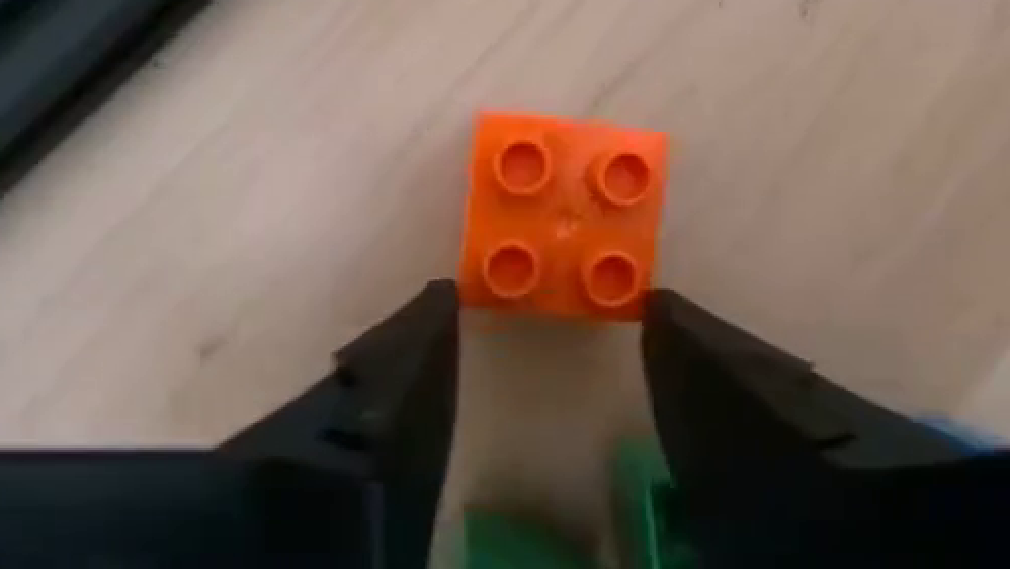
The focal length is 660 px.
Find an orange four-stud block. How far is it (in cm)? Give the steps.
Position in the image: (567, 215)
Edges: (547, 319), (574, 121)
Size in pixels = √((574 − 547)² + (319 − 121)²) = 200 px
Physical size ≈ 3.2 cm
Depth = focal length × physical size / size in pixels = 660 × 3.2 / 200 = 10.6 cm
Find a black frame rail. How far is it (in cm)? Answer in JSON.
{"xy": [27, 23], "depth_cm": 10.5}
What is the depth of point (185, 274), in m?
0.119
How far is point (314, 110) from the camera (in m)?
0.121
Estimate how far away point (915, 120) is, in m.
0.132
